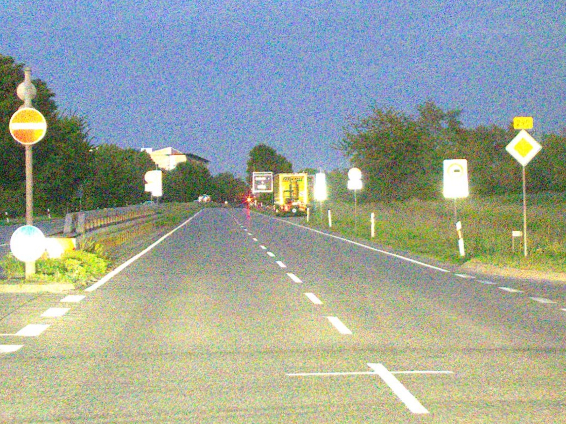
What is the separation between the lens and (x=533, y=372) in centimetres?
1665

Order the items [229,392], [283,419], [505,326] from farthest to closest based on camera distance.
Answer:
[505,326], [229,392], [283,419]

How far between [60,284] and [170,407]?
15.8 metres

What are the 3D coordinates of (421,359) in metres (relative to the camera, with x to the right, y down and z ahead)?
(1.33, 1.41, 17.75)

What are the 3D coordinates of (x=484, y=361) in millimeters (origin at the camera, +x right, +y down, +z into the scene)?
(1923, 1419, 17739)

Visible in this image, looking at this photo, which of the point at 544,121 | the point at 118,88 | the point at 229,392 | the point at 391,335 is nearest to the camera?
the point at 229,392

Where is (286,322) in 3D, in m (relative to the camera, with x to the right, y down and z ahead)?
(0.05, 1.36, 22.81)

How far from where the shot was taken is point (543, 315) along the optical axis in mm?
25133

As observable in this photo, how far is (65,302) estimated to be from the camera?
25795 mm

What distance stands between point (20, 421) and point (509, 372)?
18.3ft

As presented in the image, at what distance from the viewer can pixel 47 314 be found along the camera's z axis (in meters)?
23.5

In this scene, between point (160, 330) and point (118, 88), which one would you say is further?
point (118, 88)

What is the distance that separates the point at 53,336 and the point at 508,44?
23.2 m

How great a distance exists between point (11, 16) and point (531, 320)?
1067 cm

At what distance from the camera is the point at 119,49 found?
1192 inches

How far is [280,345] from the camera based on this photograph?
19.4m

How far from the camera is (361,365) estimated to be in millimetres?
17117

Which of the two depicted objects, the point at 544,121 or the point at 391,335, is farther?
the point at 544,121

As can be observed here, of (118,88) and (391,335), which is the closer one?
(391,335)

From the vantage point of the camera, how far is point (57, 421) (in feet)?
41.6

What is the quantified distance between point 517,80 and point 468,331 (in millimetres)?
20331

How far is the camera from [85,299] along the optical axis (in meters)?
26.1

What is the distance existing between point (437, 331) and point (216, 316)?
3.39 m
